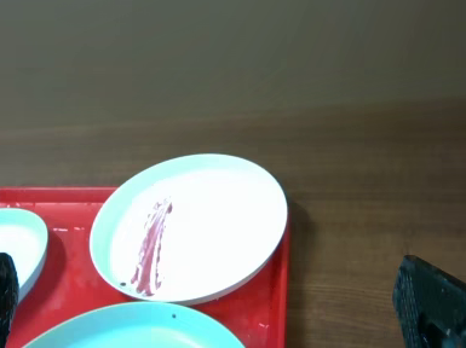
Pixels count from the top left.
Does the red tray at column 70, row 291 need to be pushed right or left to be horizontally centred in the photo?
right
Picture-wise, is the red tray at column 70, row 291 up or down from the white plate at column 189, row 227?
down
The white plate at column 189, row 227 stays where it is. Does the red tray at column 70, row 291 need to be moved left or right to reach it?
right
